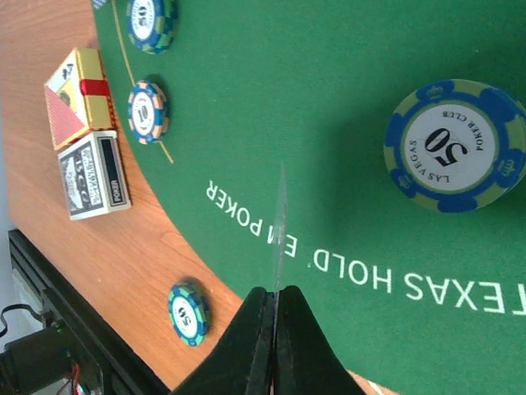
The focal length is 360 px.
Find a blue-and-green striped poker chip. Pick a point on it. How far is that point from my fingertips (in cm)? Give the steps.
Where the fingertips would meet: pixel (278, 307), depth ~ 9.5 cm
Blue-and-green striped poker chip: pixel (187, 301), depth ~ 23.4 cm
Ahead = object depth - fingertip depth = 23.4 - 9.5 = 13.9 cm
Right of the fingertips ~ -5.7 cm
Down from the fingertips ~ 4.6 cm
Distance = sqrt(ahead**2 + right**2 + down**2) = sqrt(13.9**2 + (-5.7)**2 + 4.6**2) = 15.7 cm
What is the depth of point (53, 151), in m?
0.402
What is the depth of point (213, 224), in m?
0.218
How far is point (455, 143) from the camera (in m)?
0.106
